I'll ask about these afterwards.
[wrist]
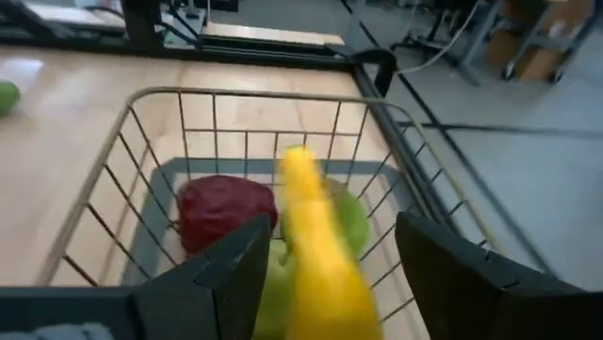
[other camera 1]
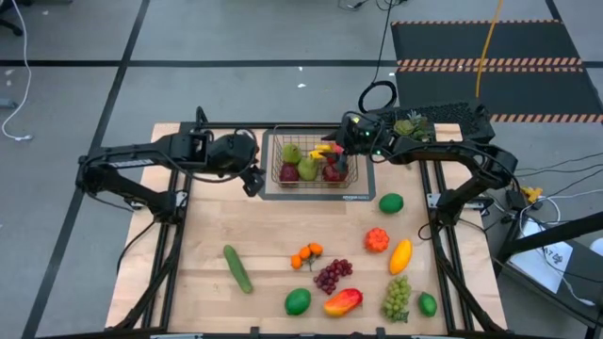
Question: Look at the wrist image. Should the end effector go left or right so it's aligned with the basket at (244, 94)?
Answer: Left.

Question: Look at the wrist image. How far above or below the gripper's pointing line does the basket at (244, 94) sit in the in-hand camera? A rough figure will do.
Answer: Up 3cm.

